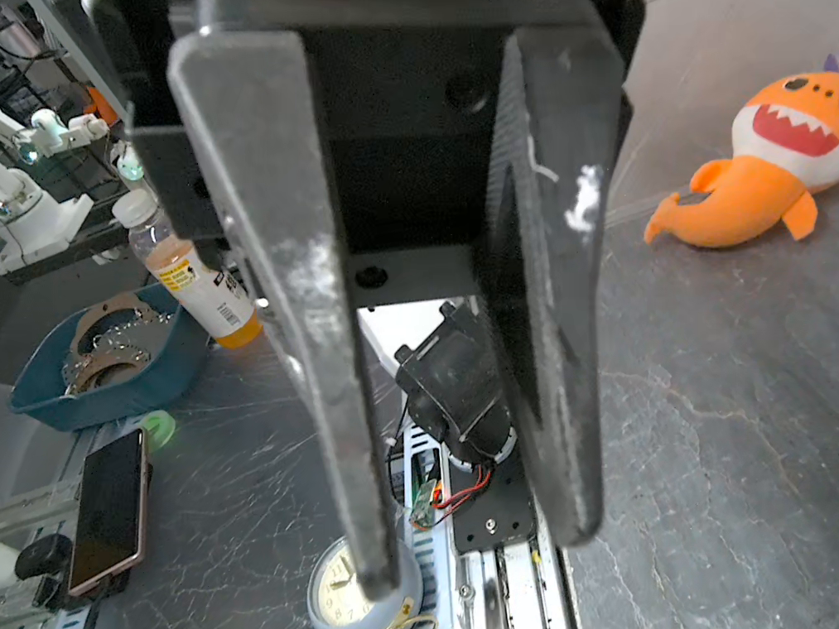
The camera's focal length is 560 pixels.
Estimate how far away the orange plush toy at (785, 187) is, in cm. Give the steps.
Actual size ≈ 10.9 cm
Opposite edges: (732, 142), (817, 215)
Size in the image = sqrt((817 - 732)^2 + (215 - 142)^2) = 112 px
Distance from the camera = focal length * actual size / size in the image = 560 * 10.9 / 112 = 54.5 cm
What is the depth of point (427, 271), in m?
0.139
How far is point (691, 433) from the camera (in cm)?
47.5
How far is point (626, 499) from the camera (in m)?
0.457
